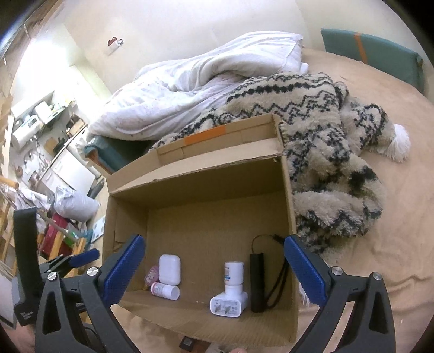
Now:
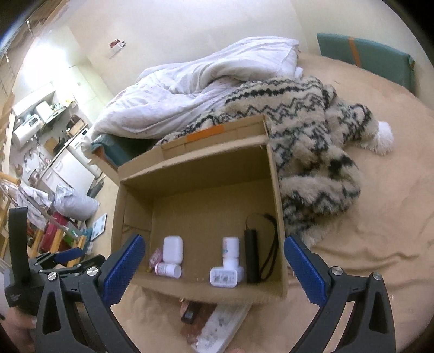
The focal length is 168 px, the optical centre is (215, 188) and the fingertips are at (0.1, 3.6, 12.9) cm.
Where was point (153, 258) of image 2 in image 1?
[148, 277]
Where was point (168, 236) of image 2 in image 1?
[164, 255]
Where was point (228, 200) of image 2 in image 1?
[231, 217]
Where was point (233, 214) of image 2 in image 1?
[237, 233]
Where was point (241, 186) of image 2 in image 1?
[247, 201]
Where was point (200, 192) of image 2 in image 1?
[199, 206]
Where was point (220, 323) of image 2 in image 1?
[221, 351]
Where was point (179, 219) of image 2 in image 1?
[177, 236]
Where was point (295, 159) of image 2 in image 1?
[311, 169]
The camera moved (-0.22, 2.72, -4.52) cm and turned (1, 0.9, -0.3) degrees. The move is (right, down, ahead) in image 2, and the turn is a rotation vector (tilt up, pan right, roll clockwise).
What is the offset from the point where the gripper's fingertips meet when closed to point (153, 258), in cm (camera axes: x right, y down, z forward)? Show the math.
Same point in image 1: (148, 277)
Lens distortion: too large to triangulate
Depth by eye ≈ 31.1 cm
Right of the camera ≈ -13.2 cm
Down from the camera ≈ 14.6 cm
Offset = (right, down, depth) - fingertips = (-13.2, 14.6, 31.1) - (0.1, 3.6, 12.9) = (-13.3, 11.0, 18.2) cm
Is that point where the fingertips would close? no
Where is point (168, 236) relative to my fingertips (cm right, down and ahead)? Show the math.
Same point in image 1: (164, 255)
Lens distortion: too large to triangulate
Depth by eye ≈ 31.4 cm
Right of the camera ≈ -9.5 cm
Down from the camera ≈ 9.6 cm
Offset = (right, down, depth) - fingertips = (-9.5, 9.6, 31.4) - (0.1, 3.6, 12.9) = (-9.6, 6.0, 18.5) cm
Is that point where the fingertips would close? no
